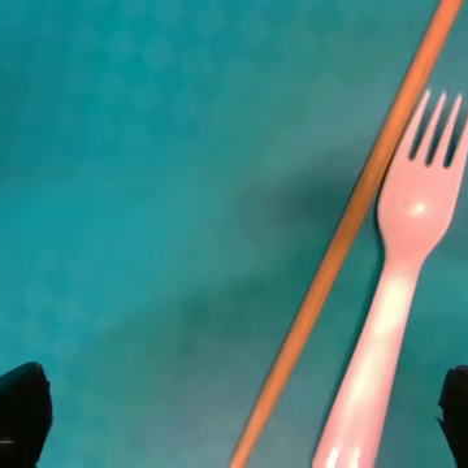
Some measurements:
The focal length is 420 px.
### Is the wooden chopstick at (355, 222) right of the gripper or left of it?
right

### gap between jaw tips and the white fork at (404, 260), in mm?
82 millimetres

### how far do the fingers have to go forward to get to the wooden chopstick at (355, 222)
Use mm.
74 millimetres

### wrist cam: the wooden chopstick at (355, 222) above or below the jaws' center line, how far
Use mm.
up: 9 millimetres

